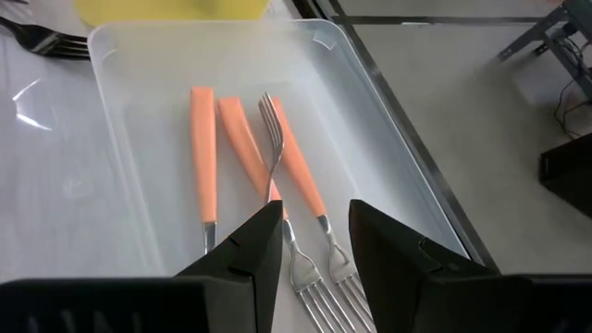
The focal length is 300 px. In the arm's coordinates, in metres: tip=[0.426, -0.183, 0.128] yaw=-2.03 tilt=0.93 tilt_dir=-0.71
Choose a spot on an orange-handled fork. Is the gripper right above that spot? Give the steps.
Orange-handled fork: pixel (342, 266)
Going straight down, the gripper lands at: (252, 275)
Gap right in the image: about 0.071 m
Gap up in the image: about 0.010 m
Image right, in the arm's axes = (cos(yaw), sin(yaw)) = (cos(-2.03), sin(-2.03)) = (-0.443, -0.896)
Image up, in the arm's axes = (-sin(yaw), cos(yaw)) = (0.896, -0.443)
Move = gap right * image right + gap up * image up = 0.071 * (-0.443, -0.896) + 0.010 * (0.896, -0.443) = (-0.022, -0.068) m
Target = tip + move = (0.426, -0.183) + (-0.022, -0.068) = (0.404, -0.251) m
Length of the move = sqrt((-0.022)^2 + (-0.068)^2) = 0.071 m
Lined up (within 0.02 m)? 0.071 >= 0.02, so no
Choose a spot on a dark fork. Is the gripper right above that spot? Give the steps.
Dark fork: pixel (52, 44)
Going straight down, the gripper lands at: (252, 275)
Gap right in the image: about -0.169 m
Gap up in the image: about 0.150 m
Image right, in the arm's axes = (cos(yaw), sin(yaw)) = (cos(-2.03), sin(-2.03)) = (-0.443, -0.896)
Image up, in the arm's axes = (-sin(yaw), cos(yaw)) = (0.896, -0.443)
Move = gap right * image right + gap up * image up = -0.169 * (-0.443, -0.896) + 0.150 * (0.896, -0.443) = (0.209, 0.085) m
Target = tip + move = (0.426, -0.183) + (0.209, 0.085) = (0.635, -0.098) m
Length of the move = sqrt(0.209^2 + 0.085^2) = 0.226 m
Lined up (within 0.02 m)? 0.226 >= 0.02, so no
